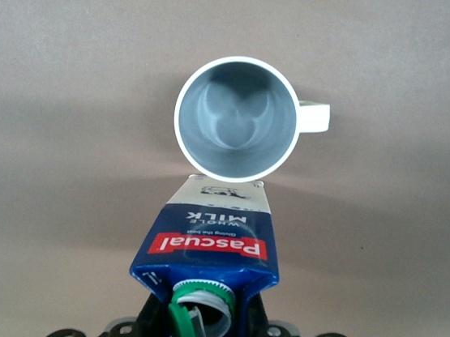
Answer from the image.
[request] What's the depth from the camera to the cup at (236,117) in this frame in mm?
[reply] 293 millimetres
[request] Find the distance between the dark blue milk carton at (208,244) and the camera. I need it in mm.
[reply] 157 millimetres
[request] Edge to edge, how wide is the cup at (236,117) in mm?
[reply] 81 millimetres
